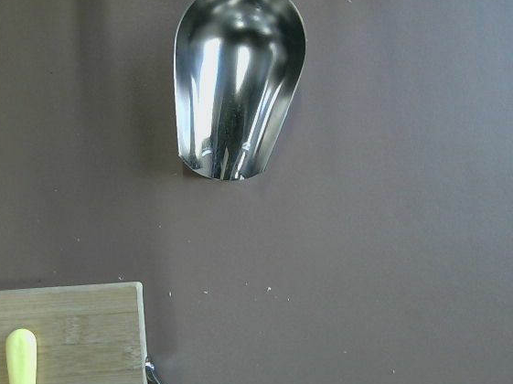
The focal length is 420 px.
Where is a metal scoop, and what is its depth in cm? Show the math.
Position in the image: (240, 36)
Opposite edges: (175, 72), (300, 72)
Apparent size = 300 - 175 = 125 px
True size ≈ 9.3 cm
Distance = focal length * true size / apparent size = 420 * 9.3 / 125 = 31.2 cm
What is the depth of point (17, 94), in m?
0.346
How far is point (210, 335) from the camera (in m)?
0.343
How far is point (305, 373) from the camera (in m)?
0.343
